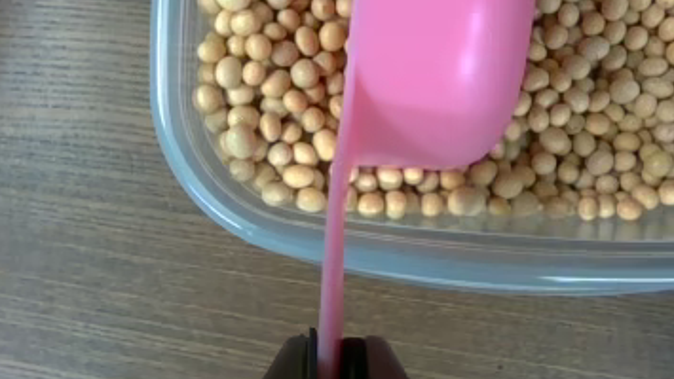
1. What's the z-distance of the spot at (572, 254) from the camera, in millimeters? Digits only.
146
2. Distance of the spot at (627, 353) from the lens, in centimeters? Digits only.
21
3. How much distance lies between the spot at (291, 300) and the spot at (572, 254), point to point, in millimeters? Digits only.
105
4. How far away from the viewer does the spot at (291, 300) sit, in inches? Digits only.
9
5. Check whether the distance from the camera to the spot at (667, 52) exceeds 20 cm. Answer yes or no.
no
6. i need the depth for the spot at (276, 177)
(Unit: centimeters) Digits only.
15
